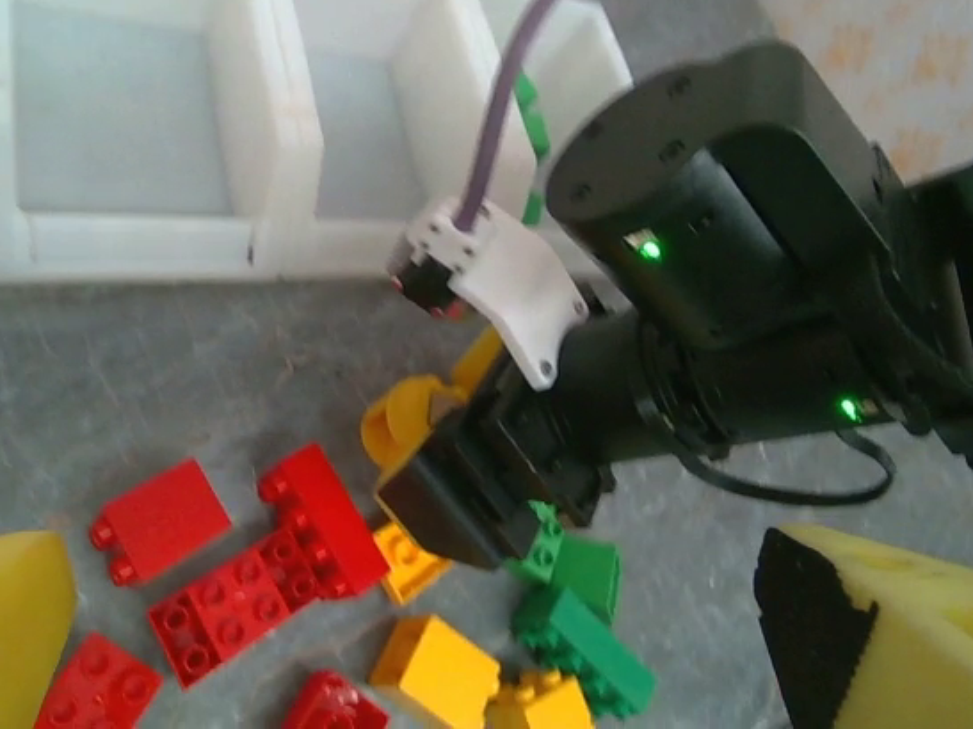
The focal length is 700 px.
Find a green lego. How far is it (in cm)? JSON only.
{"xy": [557, 626], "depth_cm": 31.7}
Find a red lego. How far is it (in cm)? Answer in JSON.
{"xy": [169, 516], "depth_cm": 26.3}
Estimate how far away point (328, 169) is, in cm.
40.5
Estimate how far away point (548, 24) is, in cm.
46.6
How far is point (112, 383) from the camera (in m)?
0.305
